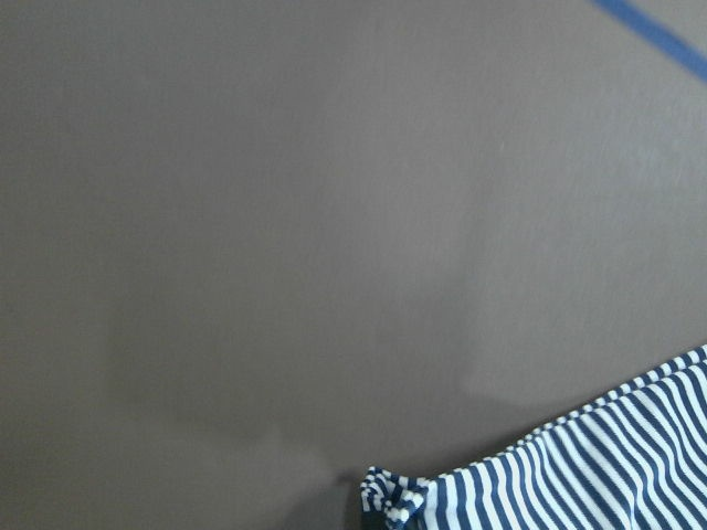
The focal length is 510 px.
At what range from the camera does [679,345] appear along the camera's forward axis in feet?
0.650

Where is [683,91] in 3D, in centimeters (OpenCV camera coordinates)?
(13.5, -7.3, 20.9)

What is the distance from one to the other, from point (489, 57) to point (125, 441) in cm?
19.8

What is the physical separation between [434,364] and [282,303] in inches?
2.39

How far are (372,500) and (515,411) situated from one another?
0.061 m

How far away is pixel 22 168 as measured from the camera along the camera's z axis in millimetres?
186

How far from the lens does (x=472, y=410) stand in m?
0.189

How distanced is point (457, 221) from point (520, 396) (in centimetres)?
7.0

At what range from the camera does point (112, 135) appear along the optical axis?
190 mm

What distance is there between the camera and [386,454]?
185mm

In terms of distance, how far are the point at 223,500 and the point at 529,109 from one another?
186 millimetres

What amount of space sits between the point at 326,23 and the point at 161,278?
11.7 centimetres

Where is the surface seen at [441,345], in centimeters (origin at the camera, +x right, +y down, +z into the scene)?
(3.2, 2.9, 19.1)

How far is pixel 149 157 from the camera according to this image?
19.0 centimetres

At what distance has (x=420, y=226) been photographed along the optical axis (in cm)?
19.5

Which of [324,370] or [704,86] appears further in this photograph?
[704,86]

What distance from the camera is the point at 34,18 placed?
0.192 m

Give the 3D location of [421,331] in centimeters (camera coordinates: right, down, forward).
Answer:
(2.5, 2.4, 19.1)

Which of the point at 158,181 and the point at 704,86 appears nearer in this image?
the point at 158,181

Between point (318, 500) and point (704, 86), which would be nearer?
point (318, 500)

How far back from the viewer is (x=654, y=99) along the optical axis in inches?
8.18
